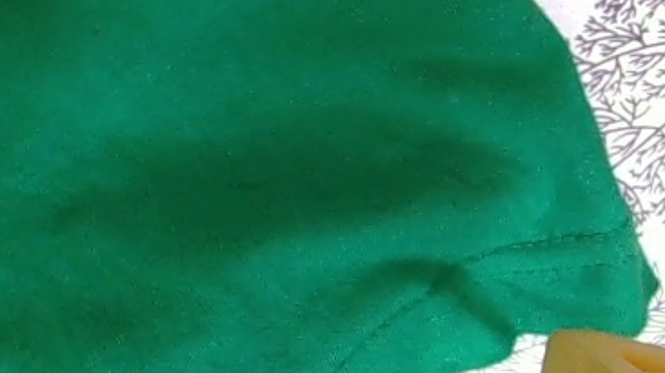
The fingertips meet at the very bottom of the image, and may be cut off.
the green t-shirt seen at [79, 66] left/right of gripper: left
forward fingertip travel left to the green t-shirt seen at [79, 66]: 5.7 cm
